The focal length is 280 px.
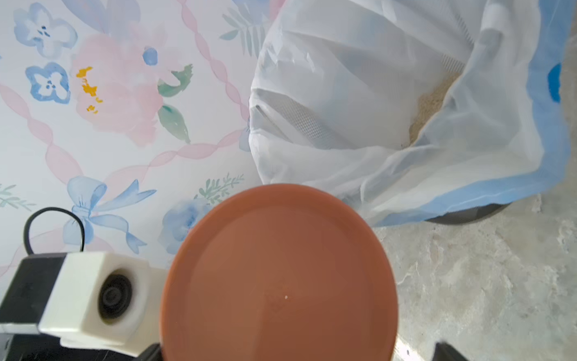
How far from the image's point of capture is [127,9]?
538 millimetres

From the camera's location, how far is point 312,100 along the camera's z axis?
32.2 cm

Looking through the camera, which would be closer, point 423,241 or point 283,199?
point 283,199

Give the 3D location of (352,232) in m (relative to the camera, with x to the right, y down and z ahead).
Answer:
(0.022, 0.017, 0.091)

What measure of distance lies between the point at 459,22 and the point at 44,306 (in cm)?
38.4

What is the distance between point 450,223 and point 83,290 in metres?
0.405

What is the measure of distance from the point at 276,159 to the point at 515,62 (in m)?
0.183

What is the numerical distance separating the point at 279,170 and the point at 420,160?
0.132 m

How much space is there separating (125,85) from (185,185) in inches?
8.93

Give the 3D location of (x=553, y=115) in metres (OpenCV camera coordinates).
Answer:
(0.159, -0.036, 0.158)

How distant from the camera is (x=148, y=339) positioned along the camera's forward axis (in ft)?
0.445

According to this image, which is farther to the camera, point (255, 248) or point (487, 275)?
point (487, 275)

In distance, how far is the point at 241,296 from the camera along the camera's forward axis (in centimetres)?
8.9

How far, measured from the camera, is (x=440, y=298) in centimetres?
35.8

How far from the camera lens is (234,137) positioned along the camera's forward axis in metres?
0.717

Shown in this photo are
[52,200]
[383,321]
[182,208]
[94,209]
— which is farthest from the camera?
[182,208]

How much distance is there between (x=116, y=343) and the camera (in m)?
0.119

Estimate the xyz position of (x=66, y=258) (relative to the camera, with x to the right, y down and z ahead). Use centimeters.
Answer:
(-9.1, 3.1, 11.8)

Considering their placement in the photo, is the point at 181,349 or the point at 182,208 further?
the point at 182,208

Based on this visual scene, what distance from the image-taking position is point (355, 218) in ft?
0.297

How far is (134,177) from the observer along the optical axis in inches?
24.30

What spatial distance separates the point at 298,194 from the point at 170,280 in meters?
0.048

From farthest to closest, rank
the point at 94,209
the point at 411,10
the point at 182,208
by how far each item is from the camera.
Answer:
the point at 182,208 → the point at 94,209 → the point at 411,10
